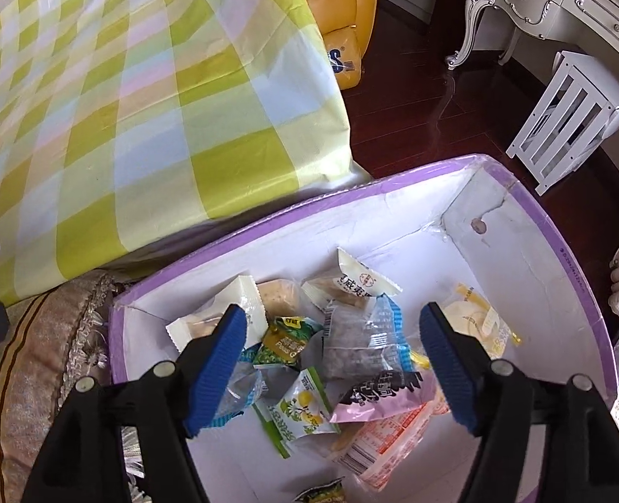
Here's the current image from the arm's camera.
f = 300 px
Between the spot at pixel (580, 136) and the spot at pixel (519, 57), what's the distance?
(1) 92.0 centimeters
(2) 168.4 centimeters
(1) 92.0 centimeters
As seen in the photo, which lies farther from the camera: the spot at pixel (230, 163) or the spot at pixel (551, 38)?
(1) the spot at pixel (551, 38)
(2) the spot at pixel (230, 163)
(1) the spot at pixel (551, 38)
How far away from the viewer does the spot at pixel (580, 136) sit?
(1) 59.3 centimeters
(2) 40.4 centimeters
(1) 59.3 centimeters
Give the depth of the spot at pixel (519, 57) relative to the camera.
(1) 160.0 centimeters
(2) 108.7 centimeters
(2) 108.7 centimeters
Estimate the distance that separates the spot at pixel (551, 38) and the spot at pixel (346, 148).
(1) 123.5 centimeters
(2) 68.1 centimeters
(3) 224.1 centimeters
(1) 123.5 centimeters
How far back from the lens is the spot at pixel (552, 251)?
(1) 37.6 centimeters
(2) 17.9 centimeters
(2) 17.9 centimeters
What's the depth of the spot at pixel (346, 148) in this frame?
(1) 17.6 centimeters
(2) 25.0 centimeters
(1) 17.6 centimeters
